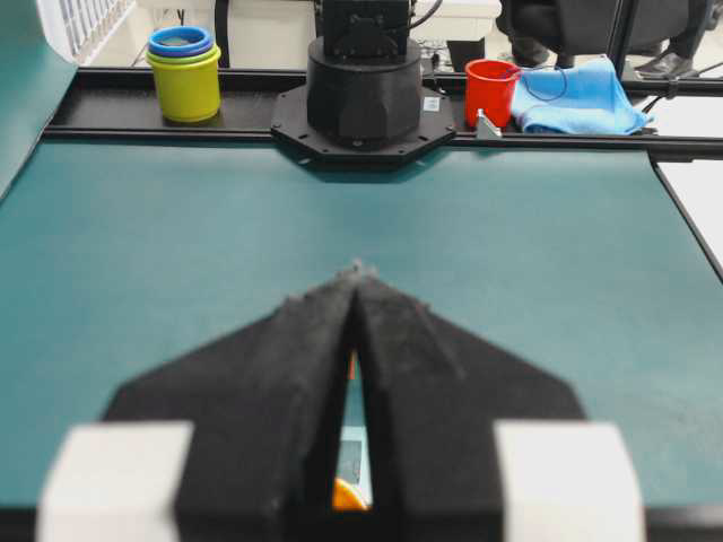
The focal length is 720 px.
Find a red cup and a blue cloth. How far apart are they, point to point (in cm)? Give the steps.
Red cup: pixel (491, 92), depth: about 82.6 cm
Blue cloth: pixel (576, 95), depth: about 88.7 cm
Offset in the image plane: about 11.8 cm
Depth offset = 88.7 - 82.6 = 6.1 cm
Total distance = sqrt(offset in the image plane^2 + depth offset^2) = sqrt(11.8^2 + 6.1^2) = 13.3 cm
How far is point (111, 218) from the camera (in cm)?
70.1
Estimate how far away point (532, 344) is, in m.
0.546
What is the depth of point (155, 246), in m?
0.658
